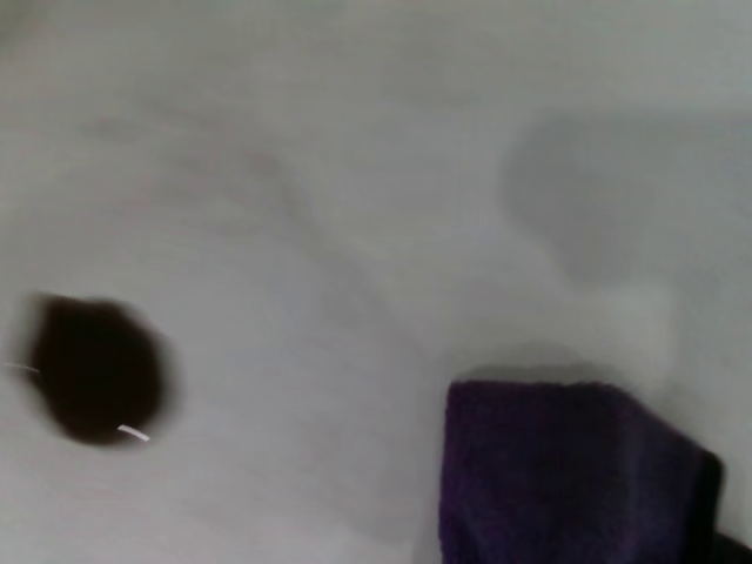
need width of the stain
A rough figure will do. Use a full sentence.
The width of the stain is 48 millimetres.
What depth would a depth sensor at the camera report for the stain? A rough figure will do. Use a full sentence.
The estimated depth of the stain from the camera is 237 millimetres.
